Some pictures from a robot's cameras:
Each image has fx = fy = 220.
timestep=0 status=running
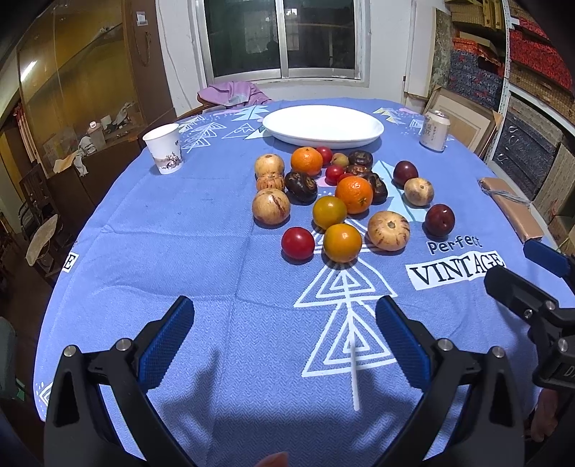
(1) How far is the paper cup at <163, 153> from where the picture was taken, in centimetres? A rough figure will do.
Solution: 34 centimeters
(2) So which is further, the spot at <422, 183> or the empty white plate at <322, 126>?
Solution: the empty white plate at <322, 126>
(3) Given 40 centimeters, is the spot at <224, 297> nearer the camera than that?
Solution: yes
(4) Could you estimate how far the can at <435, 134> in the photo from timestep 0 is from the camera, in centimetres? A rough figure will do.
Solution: 36 centimeters
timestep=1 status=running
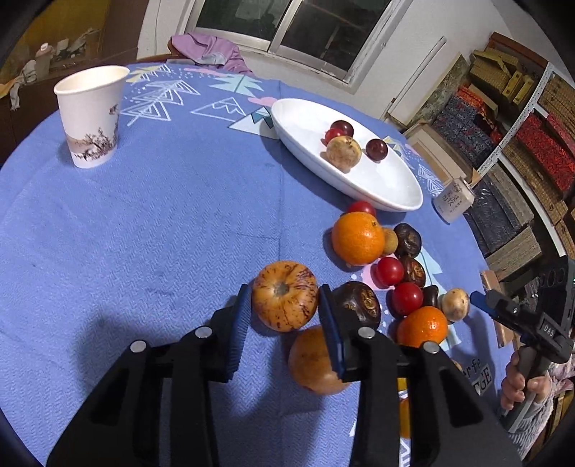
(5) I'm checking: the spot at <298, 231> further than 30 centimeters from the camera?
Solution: no
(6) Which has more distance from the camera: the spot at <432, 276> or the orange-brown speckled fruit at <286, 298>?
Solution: the spot at <432, 276>
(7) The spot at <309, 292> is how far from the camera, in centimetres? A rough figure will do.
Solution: 11 centimeters
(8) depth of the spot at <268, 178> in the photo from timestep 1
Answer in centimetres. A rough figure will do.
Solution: 22 centimeters
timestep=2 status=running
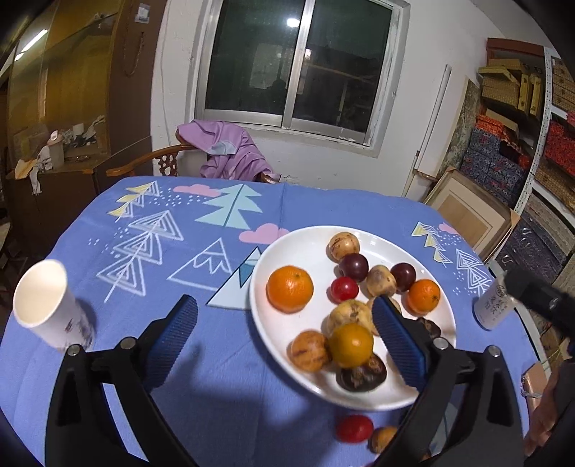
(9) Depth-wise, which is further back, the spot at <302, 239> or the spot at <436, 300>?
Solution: the spot at <302, 239>
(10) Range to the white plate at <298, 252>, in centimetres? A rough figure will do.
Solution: 29 centimeters
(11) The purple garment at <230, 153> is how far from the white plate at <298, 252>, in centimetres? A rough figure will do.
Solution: 72 centimeters
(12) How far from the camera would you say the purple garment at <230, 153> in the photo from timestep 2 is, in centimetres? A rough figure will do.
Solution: 86 centimeters
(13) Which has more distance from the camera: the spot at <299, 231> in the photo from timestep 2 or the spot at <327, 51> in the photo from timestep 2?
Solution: the spot at <327, 51> in the photo from timestep 2
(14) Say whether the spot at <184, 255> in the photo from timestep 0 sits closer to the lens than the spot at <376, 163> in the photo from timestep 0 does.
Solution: yes
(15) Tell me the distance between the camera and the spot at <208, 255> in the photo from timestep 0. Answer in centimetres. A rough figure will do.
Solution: 23 centimeters
